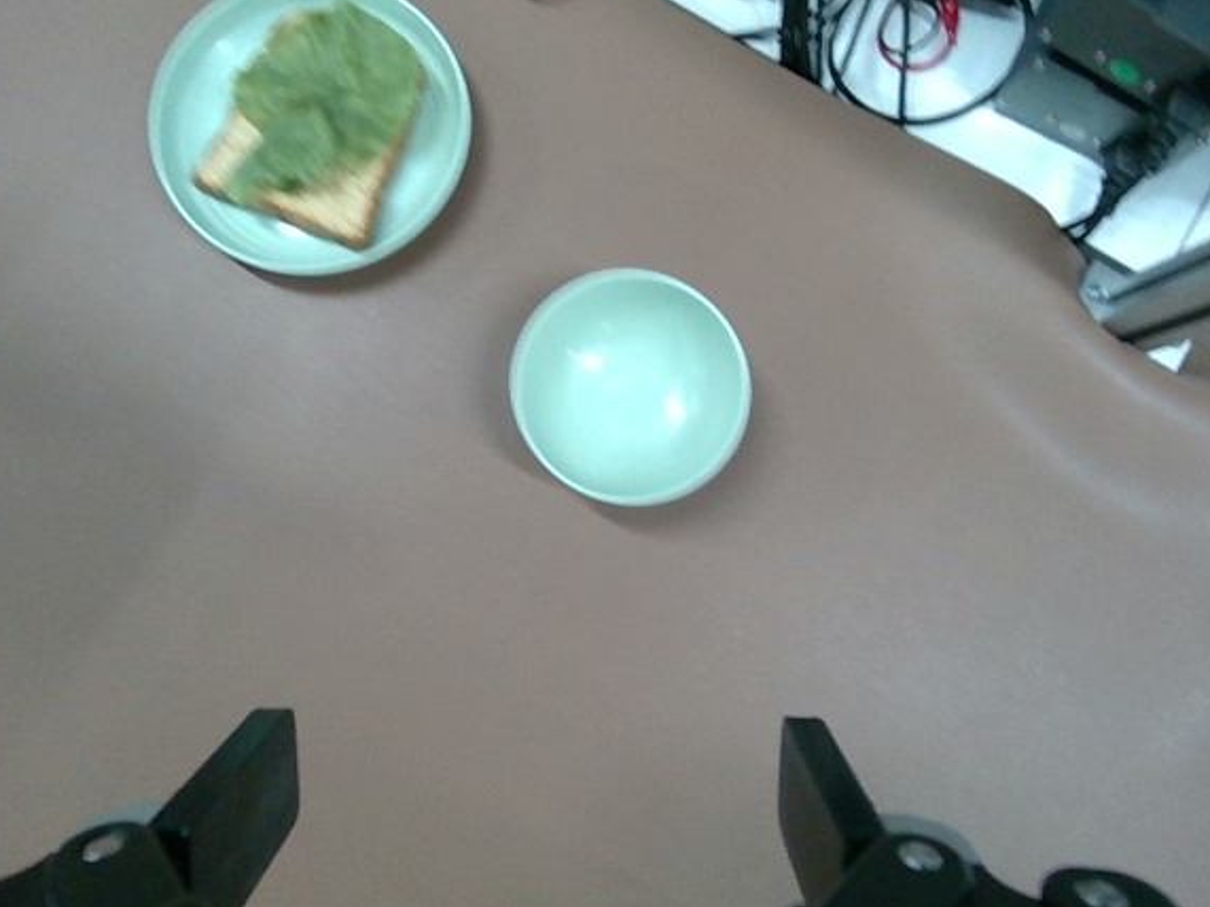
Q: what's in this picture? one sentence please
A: a robot gripper is over a brown surface holding an empty pale green bowl and a matching plate with lettuce on a slice of bread, with some cables and equipment off to the side.
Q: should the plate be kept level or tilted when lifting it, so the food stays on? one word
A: level
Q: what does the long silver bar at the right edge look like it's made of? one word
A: metal
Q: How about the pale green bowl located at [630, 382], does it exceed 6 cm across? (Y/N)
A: Y
